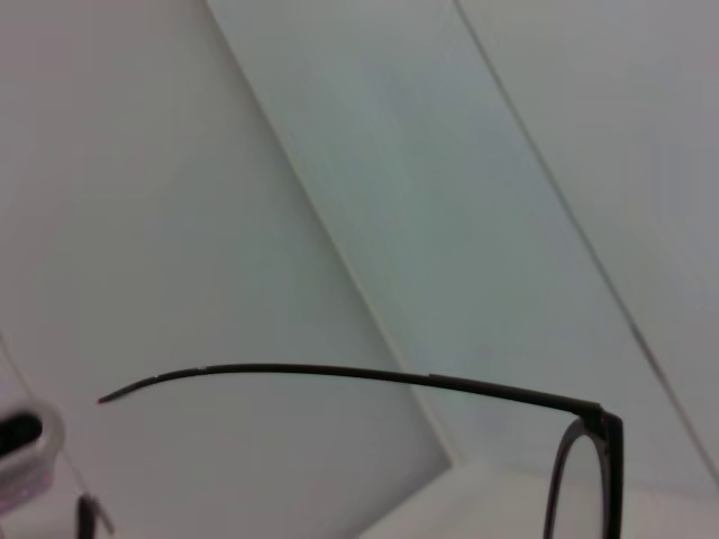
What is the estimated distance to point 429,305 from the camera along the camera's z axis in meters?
0.68

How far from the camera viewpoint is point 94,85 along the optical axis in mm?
698

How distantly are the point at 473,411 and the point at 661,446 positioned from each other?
0.22 metres

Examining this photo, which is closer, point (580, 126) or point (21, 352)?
point (580, 126)

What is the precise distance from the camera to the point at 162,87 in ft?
2.38

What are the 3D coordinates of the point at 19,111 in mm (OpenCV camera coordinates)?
(-337, -155, 667)

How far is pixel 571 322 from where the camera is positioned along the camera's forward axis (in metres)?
0.53

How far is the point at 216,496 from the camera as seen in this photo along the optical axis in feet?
2.27

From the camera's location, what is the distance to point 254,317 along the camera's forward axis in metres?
0.73

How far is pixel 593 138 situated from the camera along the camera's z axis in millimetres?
435

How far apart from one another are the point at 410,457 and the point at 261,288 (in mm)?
255

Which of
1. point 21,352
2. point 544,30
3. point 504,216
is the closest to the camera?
point 544,30

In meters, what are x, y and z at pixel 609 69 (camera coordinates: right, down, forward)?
(0.143, -0.119, 0.404)

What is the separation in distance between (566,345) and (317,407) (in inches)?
11.92

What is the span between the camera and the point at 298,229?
0.76 metres

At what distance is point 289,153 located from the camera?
0.77 metres

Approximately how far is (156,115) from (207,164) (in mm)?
71

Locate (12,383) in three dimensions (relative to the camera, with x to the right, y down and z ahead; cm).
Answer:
(-32.8, 10.4, 63.6)

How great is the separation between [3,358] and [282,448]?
0.28m

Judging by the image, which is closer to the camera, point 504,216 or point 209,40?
point 504,216

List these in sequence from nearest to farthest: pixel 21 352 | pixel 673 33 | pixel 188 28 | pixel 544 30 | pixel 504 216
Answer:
pixel 673 33 → pixel 544 30 → pixel 504 216 → pixel 21 352 → pixel 188 28

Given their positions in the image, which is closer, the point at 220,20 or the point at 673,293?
the point at 673,293

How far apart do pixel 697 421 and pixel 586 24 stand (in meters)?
0.28
